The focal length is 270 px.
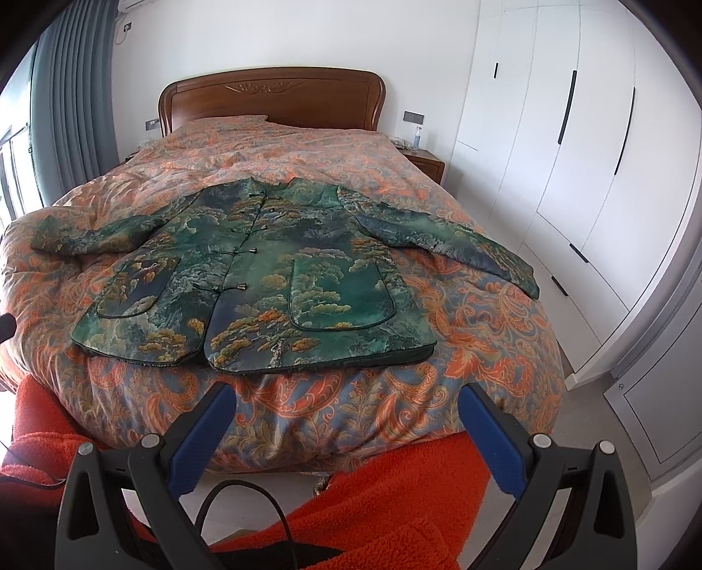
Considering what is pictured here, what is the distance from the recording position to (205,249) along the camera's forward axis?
0.46 metres

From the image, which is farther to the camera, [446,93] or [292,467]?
[446,93]

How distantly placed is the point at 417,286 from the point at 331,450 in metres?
0.32

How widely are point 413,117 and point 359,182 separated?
5.948 ft

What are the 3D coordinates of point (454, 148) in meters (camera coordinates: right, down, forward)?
(1.070, -1.521, 2.201)

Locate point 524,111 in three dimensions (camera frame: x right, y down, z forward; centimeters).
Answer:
(128.6, -138.3, 126.5)

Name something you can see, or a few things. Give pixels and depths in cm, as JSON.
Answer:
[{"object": "spread jacket", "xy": [264, 280], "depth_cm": 40.6}, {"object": "headboard", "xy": [271, 97], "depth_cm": 156.3}]

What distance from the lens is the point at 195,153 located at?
112.9cm

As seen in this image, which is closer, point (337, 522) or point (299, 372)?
point (337, 522)

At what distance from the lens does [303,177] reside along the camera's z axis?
0.78m

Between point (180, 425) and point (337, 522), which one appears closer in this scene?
point (180, 425)

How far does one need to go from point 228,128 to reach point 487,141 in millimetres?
1984

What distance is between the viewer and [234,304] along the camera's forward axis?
14.35 inches

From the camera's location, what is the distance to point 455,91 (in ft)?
5.87

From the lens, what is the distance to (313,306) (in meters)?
0.37

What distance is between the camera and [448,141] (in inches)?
85.28

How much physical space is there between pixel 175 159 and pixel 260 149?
467 mm

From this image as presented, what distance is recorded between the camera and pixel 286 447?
11.77 inches
